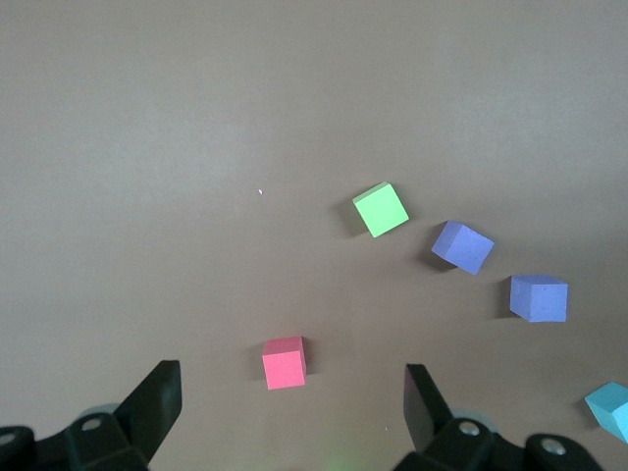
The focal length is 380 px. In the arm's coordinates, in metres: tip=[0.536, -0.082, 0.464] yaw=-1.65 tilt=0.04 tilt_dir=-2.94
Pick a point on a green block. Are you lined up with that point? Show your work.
Green block: pixel (380, 208)
Spot straight below the gripper: (307, 240)
Error right in the image ≈ 0.110 m
Error up in the image ≈ 0.054 m
Image right, in the arm's axes = (cos(yaw), sin(yaw)) = (cos(-1.65), sin(-1.65)) = (-0.079, -0.997)
Image up, in the arm's axes = (-sin(yaw), cos(yaw)) = (0.997, -0.079)
Move = error right * image right + error up * image up = 0.110 * (-0.079, -0.997) + 0.054 * (0.997, -0.079) = (0.045, -0.114) m
Goal = tip + move = (0.536, -0.082) + (0.045, -0.114) = (0.581, -0.196) m
Distance to move = sqrt(0.045^2 + (-0.114)^2) = 0.123 m
Lined up (within 0.02 m)? 0.123 >= 0.02, so no
